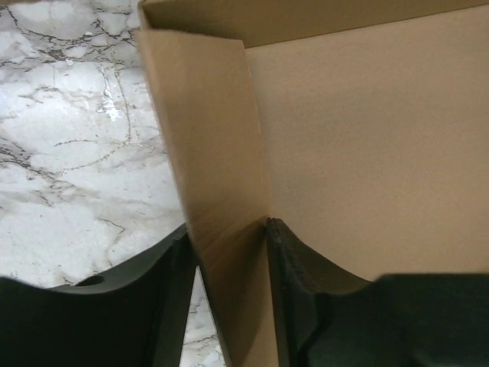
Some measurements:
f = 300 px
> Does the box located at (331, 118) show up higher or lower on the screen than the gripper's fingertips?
higher
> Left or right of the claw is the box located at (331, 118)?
right
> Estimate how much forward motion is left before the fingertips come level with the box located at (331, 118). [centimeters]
around 5.3 cm
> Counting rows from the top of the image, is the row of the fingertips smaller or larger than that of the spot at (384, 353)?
smaller
